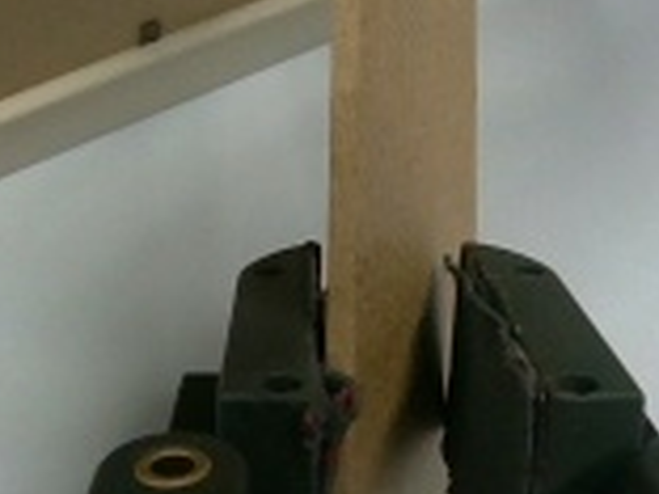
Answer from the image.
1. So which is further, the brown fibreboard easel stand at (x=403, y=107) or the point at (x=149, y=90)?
the point at (x=149, y=90)
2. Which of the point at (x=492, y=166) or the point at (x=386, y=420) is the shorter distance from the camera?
the point at (x=386, y=420)
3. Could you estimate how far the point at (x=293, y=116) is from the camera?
about 21.2 cm
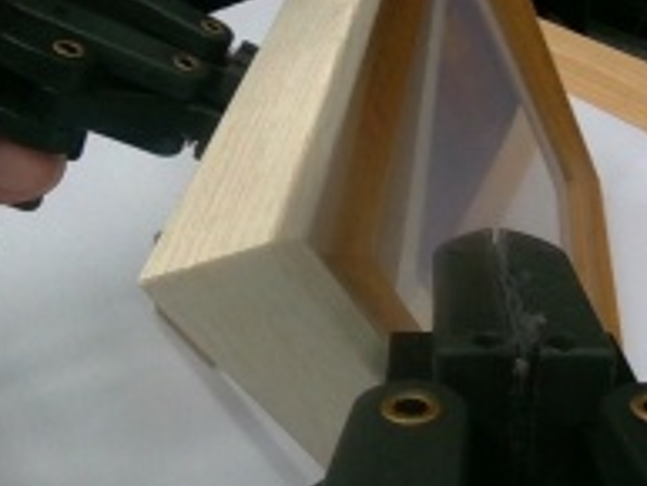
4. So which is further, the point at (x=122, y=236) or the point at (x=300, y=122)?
the point at (x=122, y=236)
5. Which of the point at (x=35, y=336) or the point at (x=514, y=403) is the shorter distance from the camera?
the point at (x=514, y=403)
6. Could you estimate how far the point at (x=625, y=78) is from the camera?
about 47.5 cm
